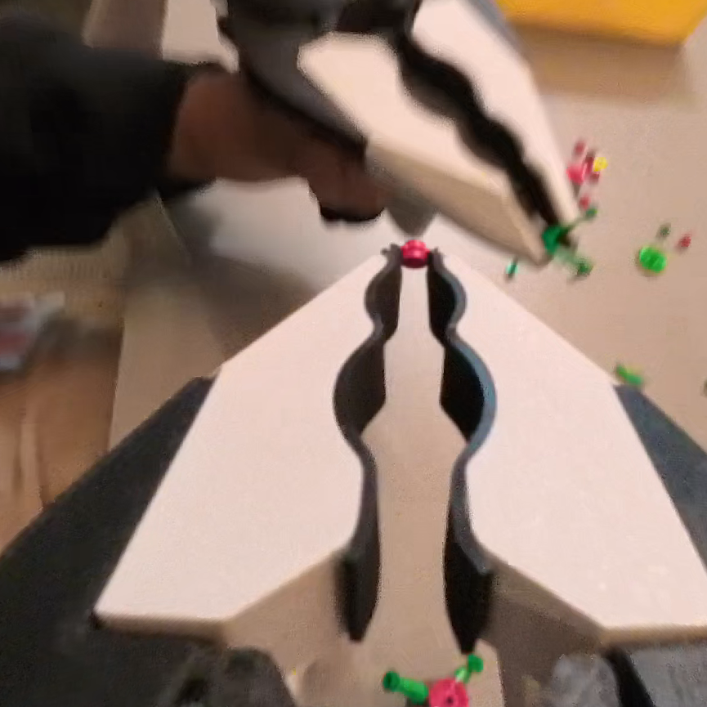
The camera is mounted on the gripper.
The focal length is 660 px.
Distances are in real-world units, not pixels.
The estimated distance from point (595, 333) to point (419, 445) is 12.8cm.
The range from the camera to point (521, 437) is 8.4cm.
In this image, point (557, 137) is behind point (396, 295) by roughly 30.2cm.
